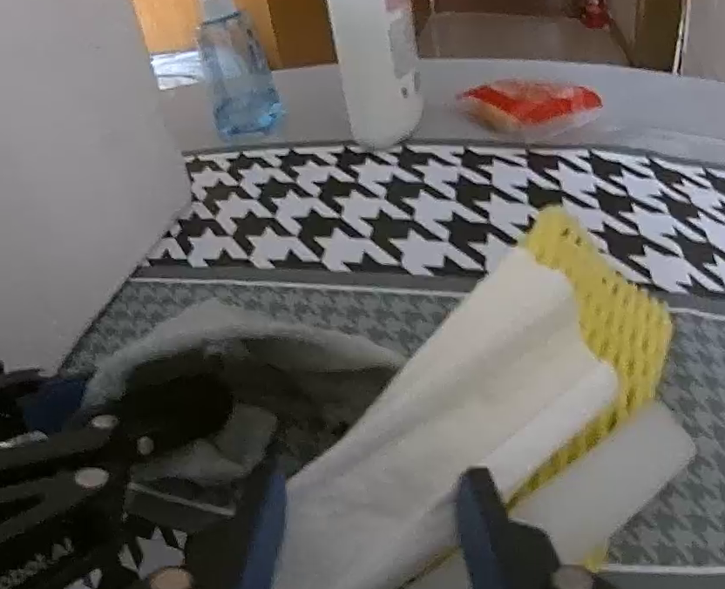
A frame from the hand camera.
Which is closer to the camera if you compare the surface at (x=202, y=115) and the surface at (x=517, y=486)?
the surface at (x=517, y=486)

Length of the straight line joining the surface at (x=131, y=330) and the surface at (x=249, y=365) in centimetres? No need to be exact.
10 centimeters

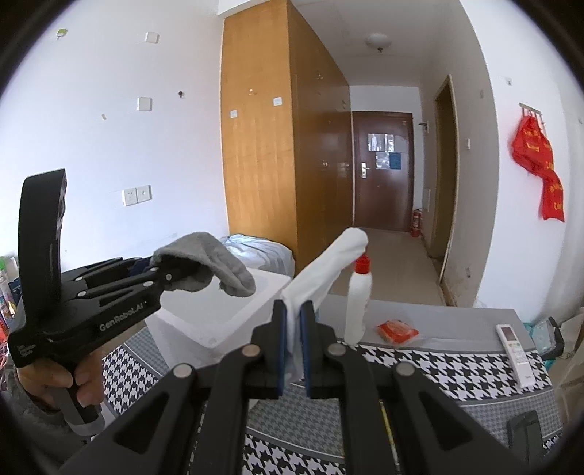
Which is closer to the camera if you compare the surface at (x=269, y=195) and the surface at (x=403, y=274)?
the surface at (x=269, y=195)

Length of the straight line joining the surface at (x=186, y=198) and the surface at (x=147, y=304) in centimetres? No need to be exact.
137 centimeters

